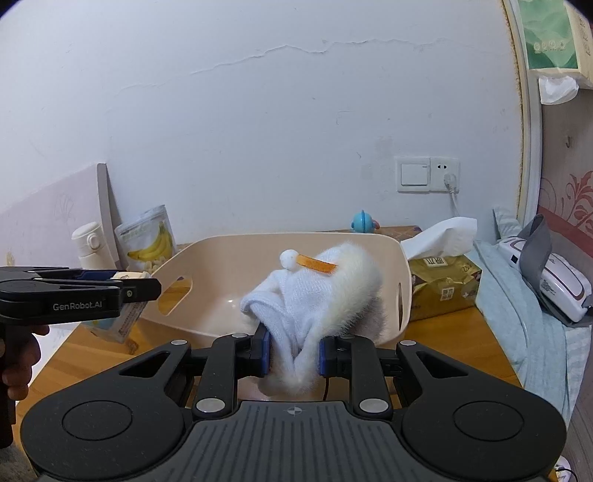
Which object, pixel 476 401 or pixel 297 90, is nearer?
pixel 476 401

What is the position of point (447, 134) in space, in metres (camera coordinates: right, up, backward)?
(0.373, 0.308, -0.548)

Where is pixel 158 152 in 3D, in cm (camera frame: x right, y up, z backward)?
(-35.5, 28.4, -62.4)

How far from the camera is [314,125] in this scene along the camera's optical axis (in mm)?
577

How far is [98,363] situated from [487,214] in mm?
948

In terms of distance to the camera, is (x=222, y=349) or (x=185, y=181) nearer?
(x=222, y=349)

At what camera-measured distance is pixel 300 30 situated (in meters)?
0.464

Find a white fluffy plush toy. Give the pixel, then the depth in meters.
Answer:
[326, 297], 0.117 meters

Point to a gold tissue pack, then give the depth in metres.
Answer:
[441,286], 0.329 metres

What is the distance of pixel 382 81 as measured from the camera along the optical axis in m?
0.510

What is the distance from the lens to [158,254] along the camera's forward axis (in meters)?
0.527

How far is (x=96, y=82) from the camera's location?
20.42 inches

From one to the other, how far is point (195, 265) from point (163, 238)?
19.3cm

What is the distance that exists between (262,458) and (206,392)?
26mm

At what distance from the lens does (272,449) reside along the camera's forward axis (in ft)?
0.146

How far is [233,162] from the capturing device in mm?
631

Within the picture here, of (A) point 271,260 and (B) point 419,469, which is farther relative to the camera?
(A) point 271,260

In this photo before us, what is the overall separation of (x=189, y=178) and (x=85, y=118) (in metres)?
0.430

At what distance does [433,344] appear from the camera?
314 mm
